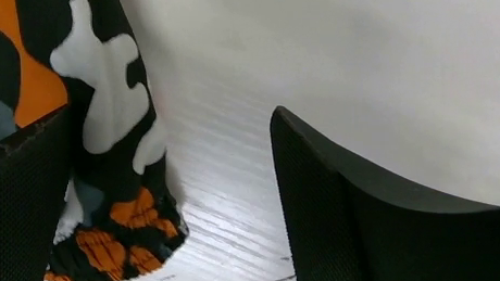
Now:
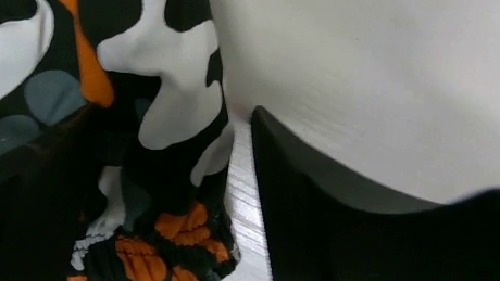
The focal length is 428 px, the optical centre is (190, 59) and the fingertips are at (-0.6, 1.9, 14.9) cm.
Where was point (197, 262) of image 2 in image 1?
[150, 239]
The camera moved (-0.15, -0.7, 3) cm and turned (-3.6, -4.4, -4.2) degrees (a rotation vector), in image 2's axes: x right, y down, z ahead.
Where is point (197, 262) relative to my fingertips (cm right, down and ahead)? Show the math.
In image 1: (150, 239)
Lens distortion: small
With the camera's turn undone = (150, 239) rotated by (3.6, 4.4, 4.2) degrees = (172, 205)
Disparity in y = 205 - 262 = -57 px
Pixels from centre = 205 - 59 = 146 px
Depth = (focal length * move down - pixels from centre * move ahead) / disparity = (428 * (-0.7) - 146 * 3) / (-57) = (-299.6 - 438) / (-57) = -737.6 / (-57) = 12.9 cm
Right of the camera = (x - centre x) * depth / focal length = (197 - 190) * 12.9 / 428 = 0.2 cm
Down from the camera = (y - centre y) * depth / focal length = (262 - 59) * 12.9 / 428 = 6.1 cm
From the fingertips = (right, down, depth) - fingertips = (0.2, 6.1, 12.9) - (-0.6, 1.9, 14.9) = (0.8, 4.2, -2.0) cm
Between the fingers? maybe
